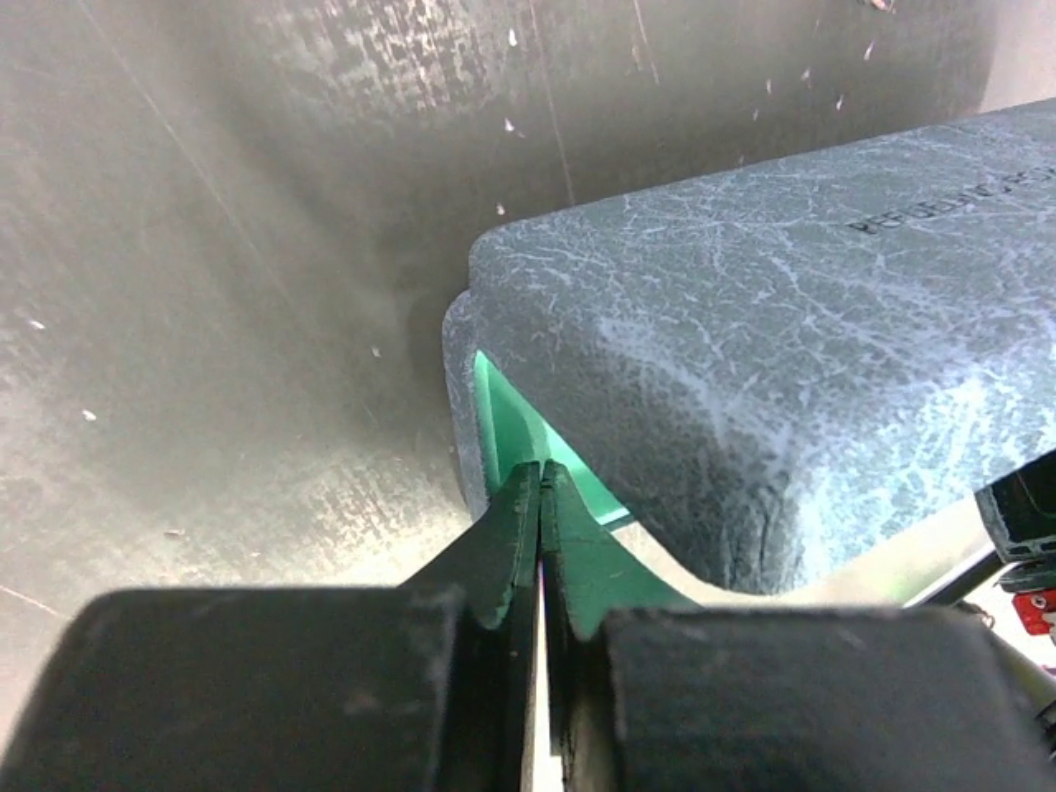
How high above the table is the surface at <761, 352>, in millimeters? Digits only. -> 64
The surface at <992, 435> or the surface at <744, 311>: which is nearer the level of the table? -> surface at <744, 311>
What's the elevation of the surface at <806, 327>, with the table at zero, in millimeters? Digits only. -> 63
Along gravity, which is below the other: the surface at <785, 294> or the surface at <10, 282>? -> surface at <10, 282>
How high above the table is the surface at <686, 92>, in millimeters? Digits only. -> 0
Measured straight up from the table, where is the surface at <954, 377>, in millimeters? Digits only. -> 78
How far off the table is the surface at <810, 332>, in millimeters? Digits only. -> 64
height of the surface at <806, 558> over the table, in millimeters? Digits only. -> 81
